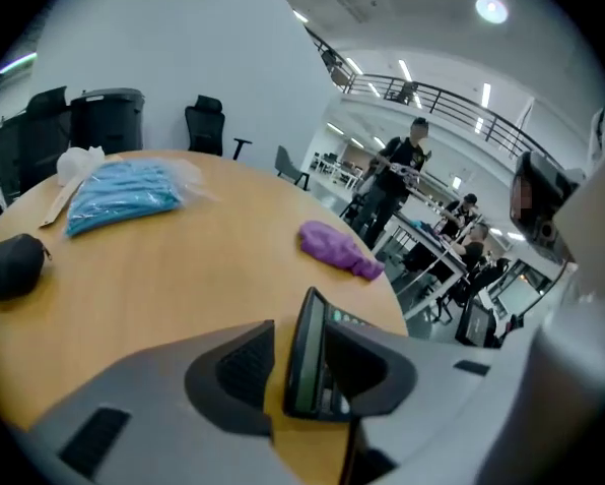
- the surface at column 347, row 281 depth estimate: 25 centimeters
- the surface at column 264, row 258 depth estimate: 22 centimeters
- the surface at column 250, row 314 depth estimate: 15 centimeters
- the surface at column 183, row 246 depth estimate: 18 centimeters
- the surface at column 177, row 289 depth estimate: 13 centimeters
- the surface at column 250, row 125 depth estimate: 167 centimeters
